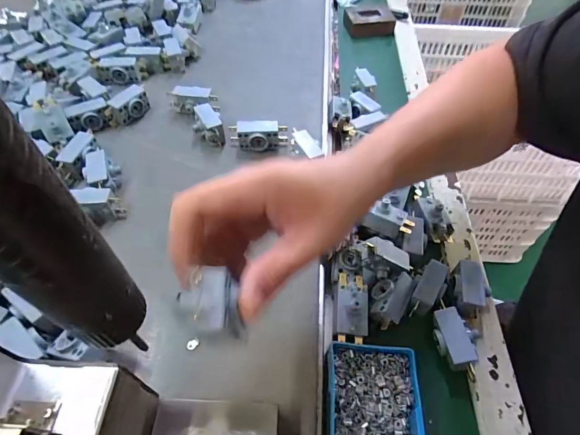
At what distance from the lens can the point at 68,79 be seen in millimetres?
492

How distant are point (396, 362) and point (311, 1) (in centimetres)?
60.4

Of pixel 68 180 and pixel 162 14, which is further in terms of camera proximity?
pixel 162 14

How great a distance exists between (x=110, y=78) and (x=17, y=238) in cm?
46.6

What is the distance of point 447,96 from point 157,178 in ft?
0.976

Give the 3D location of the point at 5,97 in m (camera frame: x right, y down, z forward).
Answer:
(-0.348, -0.146, 0.464)

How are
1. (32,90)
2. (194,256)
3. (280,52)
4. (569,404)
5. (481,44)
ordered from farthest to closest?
(481,44), (280,52), (32,90), (569,404), (194,256)

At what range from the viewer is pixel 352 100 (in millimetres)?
513

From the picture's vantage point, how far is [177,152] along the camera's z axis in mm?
439

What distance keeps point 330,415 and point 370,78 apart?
1.465ft

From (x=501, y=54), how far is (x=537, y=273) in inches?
7.38

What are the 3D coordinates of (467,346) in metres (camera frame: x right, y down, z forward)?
(0.144, 0.106, 0.296)

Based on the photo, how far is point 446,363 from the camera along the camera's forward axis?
31.0 centimetres

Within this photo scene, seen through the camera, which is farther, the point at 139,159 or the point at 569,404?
the point at 139,159

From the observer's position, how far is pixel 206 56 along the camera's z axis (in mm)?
550

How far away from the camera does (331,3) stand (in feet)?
2.462

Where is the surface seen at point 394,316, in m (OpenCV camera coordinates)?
(0.090, 0.086, 0.314)

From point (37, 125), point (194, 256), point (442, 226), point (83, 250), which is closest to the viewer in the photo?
point (83, 250)

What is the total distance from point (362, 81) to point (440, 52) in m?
0.608

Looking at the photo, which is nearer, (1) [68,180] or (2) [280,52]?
(1) [68,180]

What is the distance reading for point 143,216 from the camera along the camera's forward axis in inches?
15.10

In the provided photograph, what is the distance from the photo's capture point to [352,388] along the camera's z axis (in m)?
0.293

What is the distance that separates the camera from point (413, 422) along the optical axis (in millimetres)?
274
